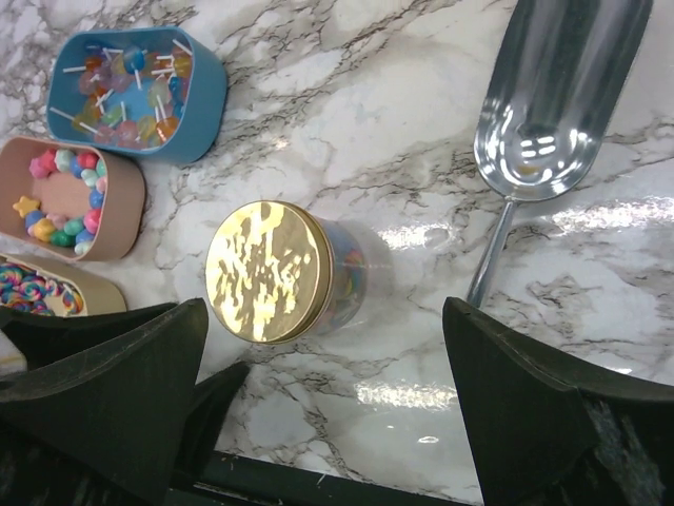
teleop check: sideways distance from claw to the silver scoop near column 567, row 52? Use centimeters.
11.1 centimeters to the right, approximately.
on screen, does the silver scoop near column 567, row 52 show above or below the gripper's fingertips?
The silver scoop near column 567, row 52 appears above the gripper's fingertips in the image.
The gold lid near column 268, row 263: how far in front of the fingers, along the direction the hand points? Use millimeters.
67 millimeters ahead.
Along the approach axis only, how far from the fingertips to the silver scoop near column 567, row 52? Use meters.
About 0.109 meters, forward only.
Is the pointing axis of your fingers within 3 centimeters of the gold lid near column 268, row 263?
no
